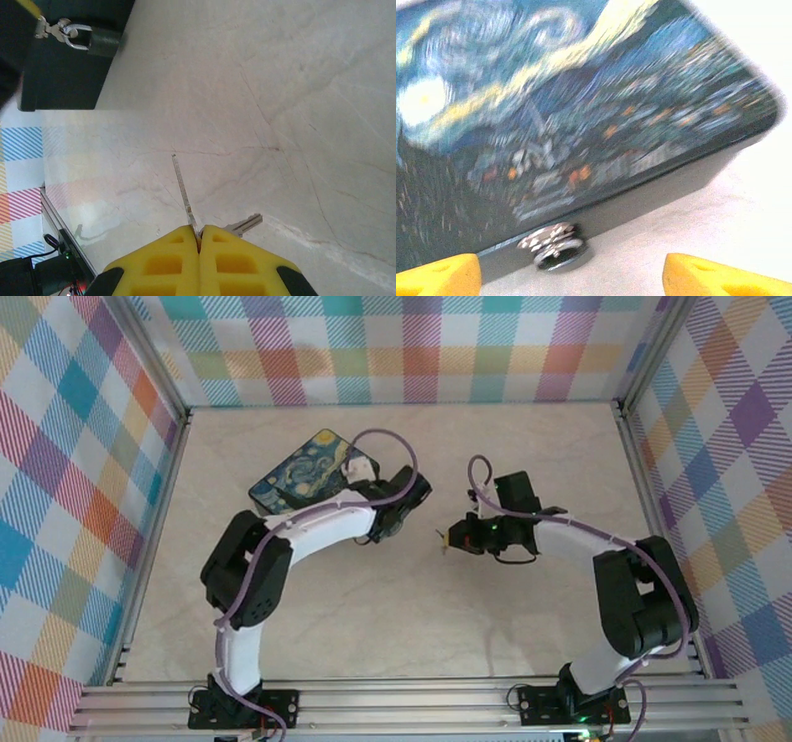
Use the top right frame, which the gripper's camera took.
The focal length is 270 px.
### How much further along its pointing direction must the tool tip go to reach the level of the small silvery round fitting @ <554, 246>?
I'd say 3.3 centimeters.

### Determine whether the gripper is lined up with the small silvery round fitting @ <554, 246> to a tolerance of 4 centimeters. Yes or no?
Yes

